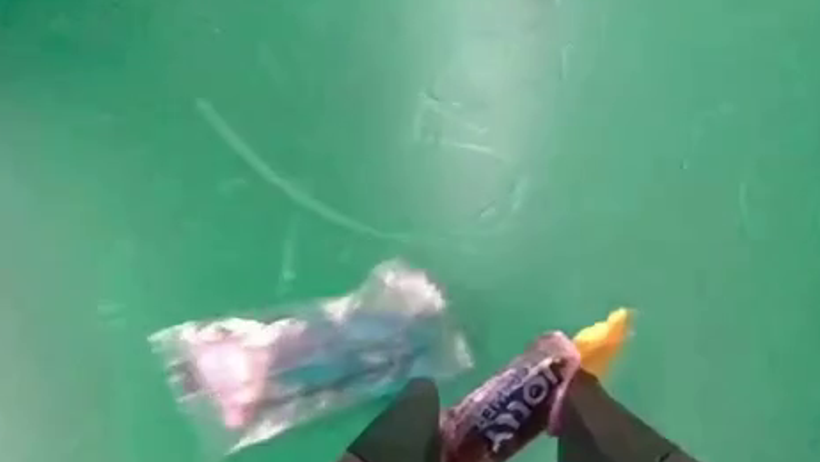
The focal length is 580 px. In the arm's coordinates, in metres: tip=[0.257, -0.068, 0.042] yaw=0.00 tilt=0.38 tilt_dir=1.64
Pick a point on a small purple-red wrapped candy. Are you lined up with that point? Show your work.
Small purple-red wrapped candy: pixel (504, 411)
Going straight down, the gripper lands at: (495, 409)
Gap right in the picture ≈ 0.001 m
Gap up in the picture ≈ 0.001 m
Picture right, in the arm's axes = (cos(yaw), sin(yaw)) = (cos(0.00), sin(0.00)) = (1.000, 0.000)
Picture up, in the arm's axes = (-sin(yaw), cos(yaw)) = (0.000, 1.000)
Move = gap right × picture right + gap up × picture up = 0.001 × (1.000, 0.000) + 0.001 × (0.000, 1.000) = (0.001, 0.001) m
Target = tip + move = (0.257, -0.068) + (0.001, 0.001) = (0.258, -0.067) m
Distance to move = √(0.001² + 0.001²) = 0.001 m
Lined up (within 0.02 m)? 0.001 < 0.02, so yes
